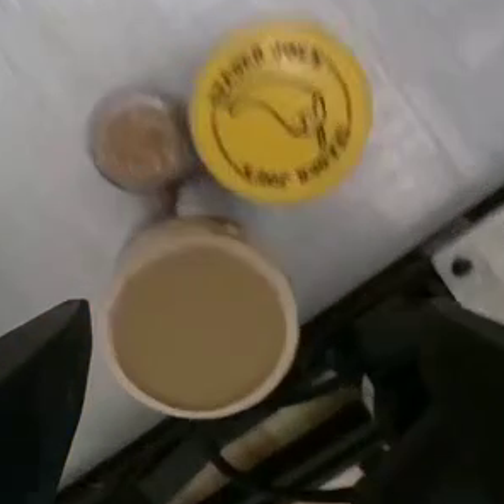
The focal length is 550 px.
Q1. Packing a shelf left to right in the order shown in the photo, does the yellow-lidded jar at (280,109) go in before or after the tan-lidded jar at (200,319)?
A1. after

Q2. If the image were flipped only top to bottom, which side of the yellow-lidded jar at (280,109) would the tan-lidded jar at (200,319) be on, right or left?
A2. left

